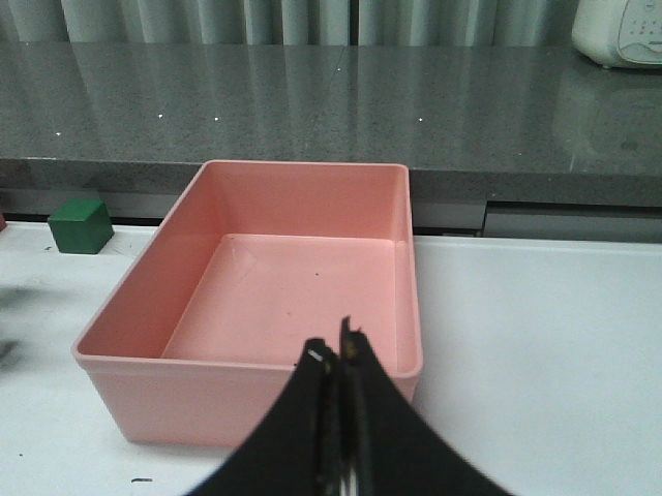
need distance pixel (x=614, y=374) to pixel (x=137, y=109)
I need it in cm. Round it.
It's about 71 cm.
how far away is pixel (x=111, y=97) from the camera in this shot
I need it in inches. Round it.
Maybe 33 in.
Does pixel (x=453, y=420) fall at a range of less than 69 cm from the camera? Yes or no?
yes
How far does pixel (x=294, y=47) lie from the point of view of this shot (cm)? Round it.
It's 108 cm away.
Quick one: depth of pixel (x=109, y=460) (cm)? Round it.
It's about 40 cm away.
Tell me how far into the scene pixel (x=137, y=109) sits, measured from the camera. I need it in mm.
Pixel (x=137, y=109) sits about 779 mm away.
